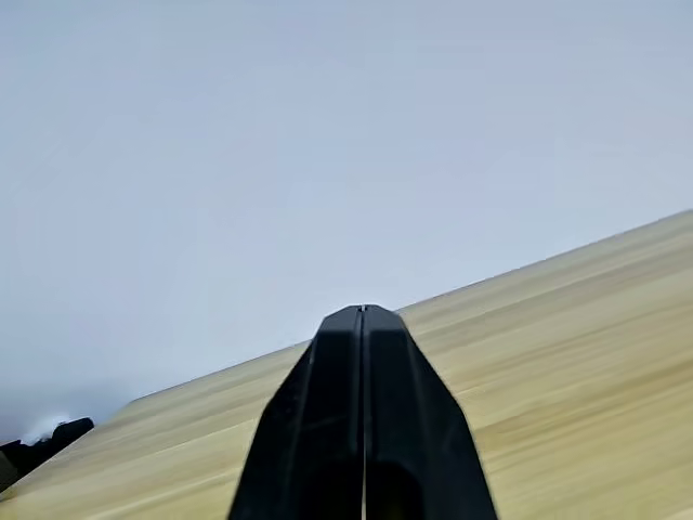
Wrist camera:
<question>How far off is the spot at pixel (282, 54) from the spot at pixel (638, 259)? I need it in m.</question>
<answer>0.681m</answer>
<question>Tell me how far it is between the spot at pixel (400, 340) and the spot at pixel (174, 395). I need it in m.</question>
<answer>0.777m</answer>
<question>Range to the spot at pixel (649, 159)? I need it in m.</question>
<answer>0.609m</answer>
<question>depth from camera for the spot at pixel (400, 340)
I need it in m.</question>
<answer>0.074m</answer>
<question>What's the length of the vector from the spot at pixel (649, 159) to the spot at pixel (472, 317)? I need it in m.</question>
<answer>0.460m</answer>
